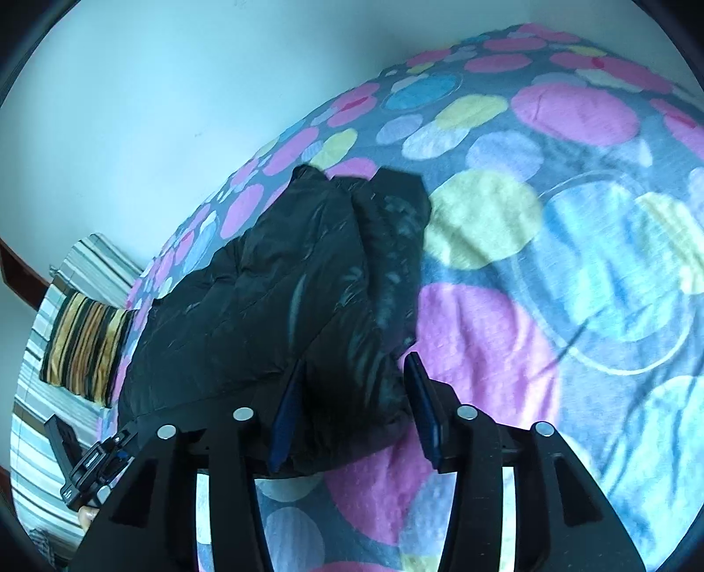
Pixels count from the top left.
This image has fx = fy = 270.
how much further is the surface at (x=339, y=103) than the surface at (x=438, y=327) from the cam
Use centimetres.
I'd say 38.6 centimetres.

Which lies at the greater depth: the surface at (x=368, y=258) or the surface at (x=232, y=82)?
The surface at (x=232, y=82) is the more distant one.

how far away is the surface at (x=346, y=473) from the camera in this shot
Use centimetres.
It's roughly 13.4 centimetres from the lens.

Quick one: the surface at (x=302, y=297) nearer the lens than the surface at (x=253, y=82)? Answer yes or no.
Yes.

